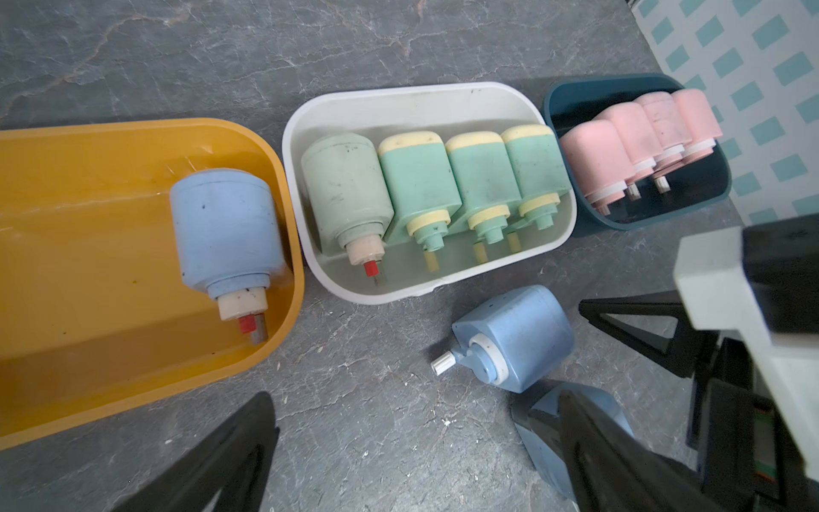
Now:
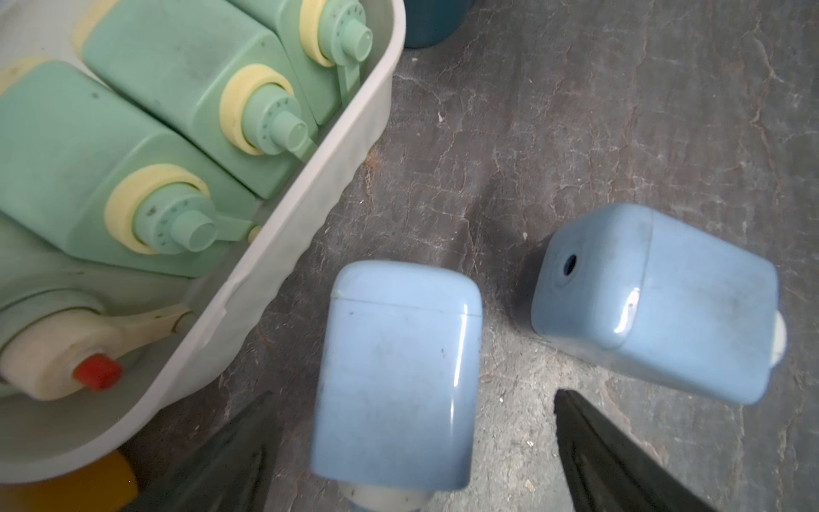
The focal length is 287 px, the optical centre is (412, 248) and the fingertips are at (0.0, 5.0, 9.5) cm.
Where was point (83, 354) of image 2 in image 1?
[374, 258]
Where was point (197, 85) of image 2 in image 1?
[486, 200]
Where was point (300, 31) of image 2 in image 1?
[527, 203]
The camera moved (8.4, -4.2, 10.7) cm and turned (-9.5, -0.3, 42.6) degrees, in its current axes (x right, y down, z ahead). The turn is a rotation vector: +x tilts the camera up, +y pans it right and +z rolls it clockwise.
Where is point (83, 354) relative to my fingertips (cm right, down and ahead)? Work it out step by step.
In image 1: (374, 258)
Lens distortion: small
Without the rotation = (374, 258) rotated by (9.5, 0.3, -42.6) degrees = (375, 237)
Shift in x = 375 − 83 = 292 px
Pixels from centre = 375 − 412 = -37 px
Depth = (focal length × move right − pixels from centre × move ahead) ÷ shift = (287 × 8.4 − (-37) × 10.7) ÷ 292 = (2410.8 − (-395.9)) ÷ 292 = 2806.7 ÷ 292 = 9.6 cm
Right of the camera ≈ -11.1 cm
Down from the camera ≈ 3.4 cm
Offset = (right, down, depth) − fingertips = (-11.1, 3.4, 9.6) − (0.0, 5.0, 9.5) = (-11.1, -1.6, 0.1) cm
If I closed now, would that point be between the fingertips? no
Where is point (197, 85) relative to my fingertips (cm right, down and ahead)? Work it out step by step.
In image 1: (486, 200)
Lens distortion: small
Without the rotation = (486, 200) rotated by (9.5, 0.3, -42.6) degrees = (419, 112)
Shift in x = 419 − 197 = 222 px
Pixels from centre = 419 − 412 = 7 px
Depth = (focal length × move right − pixels from centre × move ahead) ÷ shift = (287 × 8.4 − 7 × 10.7) ÷ 222 = (2410.8 − 74.9) ÷ 222 = 2335.9 ÷ 222 = 10.5 cm
Right of the camera ≈ -7.9 cm
Down from the camera ≈ -5.6 cm
Offset = (right, down, depth) − fingertips = (-7.9, -5.6, 10.5) − (0.0, 5.0, 9.5) = (-7.9, -10.6, 1.0) cm
If I closed now, would that point be between the fingertips? no
